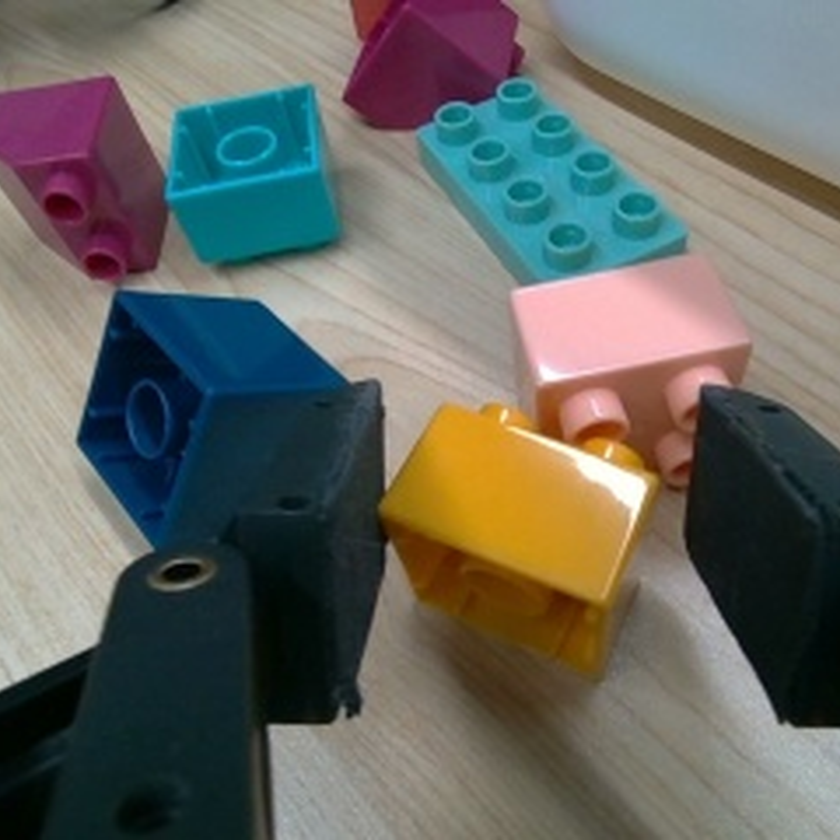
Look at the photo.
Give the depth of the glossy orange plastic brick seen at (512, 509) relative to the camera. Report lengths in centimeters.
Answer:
8.0 cm
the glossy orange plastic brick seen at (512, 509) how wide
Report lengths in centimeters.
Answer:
2.6 cm
